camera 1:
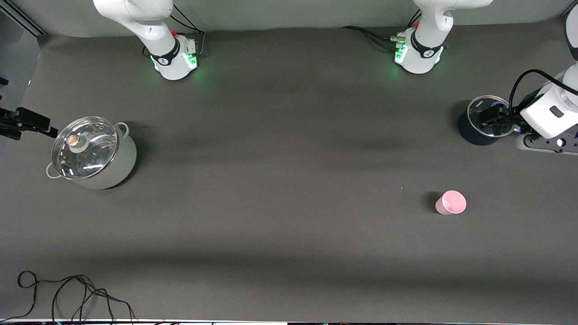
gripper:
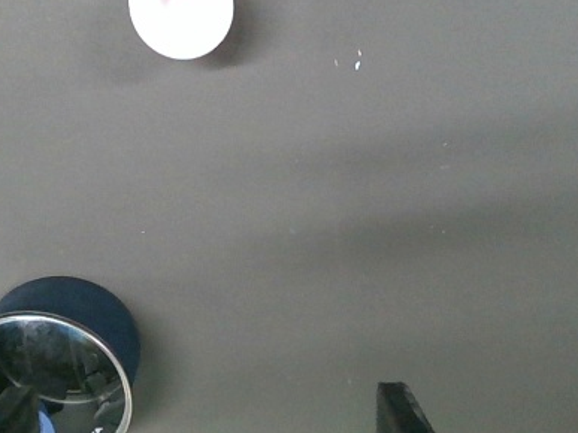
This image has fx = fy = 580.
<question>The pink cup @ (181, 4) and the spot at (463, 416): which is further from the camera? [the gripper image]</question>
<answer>the spot at (463, 416)</answer>
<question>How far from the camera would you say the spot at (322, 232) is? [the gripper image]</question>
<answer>~56.6 cm</answer>
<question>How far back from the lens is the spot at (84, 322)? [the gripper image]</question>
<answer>~52.5 cm</answer>
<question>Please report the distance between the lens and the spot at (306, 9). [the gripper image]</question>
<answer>~49.4 cm</answer>
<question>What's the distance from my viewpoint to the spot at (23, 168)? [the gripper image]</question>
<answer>~52.7 cm</answer>
